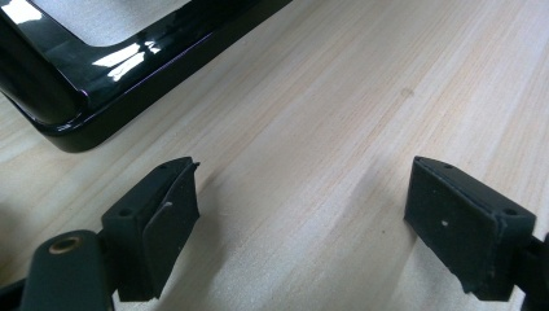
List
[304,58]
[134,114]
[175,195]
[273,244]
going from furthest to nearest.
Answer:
1. [304,58]
2. [134,114]
3. [273,244]
4. [175,195]

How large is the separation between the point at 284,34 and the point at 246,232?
10.7cm

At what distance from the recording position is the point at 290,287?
91 millimetres

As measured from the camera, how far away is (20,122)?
0.121 m

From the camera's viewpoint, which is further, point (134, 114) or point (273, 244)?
point (134, 114)

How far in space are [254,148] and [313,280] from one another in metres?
0.055

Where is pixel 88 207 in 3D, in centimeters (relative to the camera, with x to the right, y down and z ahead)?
(-6.9, 1.9, 10.3)

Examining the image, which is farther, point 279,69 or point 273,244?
point 279,69

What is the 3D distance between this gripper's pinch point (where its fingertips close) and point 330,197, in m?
0.016

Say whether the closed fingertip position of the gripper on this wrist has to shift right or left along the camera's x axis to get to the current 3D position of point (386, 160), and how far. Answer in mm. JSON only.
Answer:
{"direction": "right", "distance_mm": 36}

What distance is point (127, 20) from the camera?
154 millimetres

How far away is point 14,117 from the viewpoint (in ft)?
0.402

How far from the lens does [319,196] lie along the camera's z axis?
107 mm

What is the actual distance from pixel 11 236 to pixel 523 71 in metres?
0.231

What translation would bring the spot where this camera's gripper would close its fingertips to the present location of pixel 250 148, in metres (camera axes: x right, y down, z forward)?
(-0.020, -0.010, 0.003)

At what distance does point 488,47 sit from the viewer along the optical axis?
148 millimetres

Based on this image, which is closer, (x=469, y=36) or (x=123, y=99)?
(x=123, y=99)

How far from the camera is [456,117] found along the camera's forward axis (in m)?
0.125

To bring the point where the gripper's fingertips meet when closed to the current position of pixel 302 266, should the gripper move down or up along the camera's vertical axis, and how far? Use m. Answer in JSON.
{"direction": "down", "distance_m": 0.030}

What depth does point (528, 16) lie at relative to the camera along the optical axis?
16.1cm

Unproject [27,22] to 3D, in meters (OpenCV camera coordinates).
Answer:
(-0.118, -0.064, 0.134)

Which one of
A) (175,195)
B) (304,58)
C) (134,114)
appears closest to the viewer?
(175,195)

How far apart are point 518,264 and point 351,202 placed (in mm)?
53

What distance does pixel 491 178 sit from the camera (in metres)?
0.111

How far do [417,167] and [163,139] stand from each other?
0.315 ft

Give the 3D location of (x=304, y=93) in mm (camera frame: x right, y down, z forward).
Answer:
(14, -29, 131)

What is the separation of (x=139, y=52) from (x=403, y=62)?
12.6 cm
